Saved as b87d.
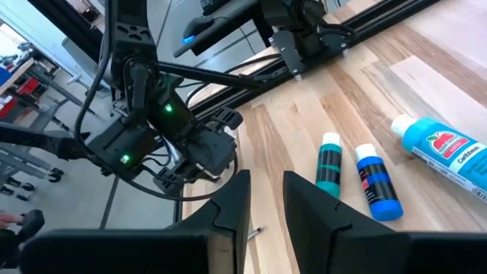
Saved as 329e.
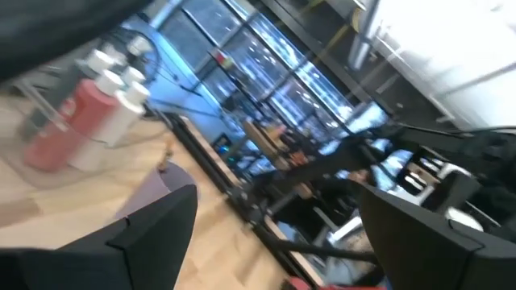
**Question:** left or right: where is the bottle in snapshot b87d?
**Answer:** right

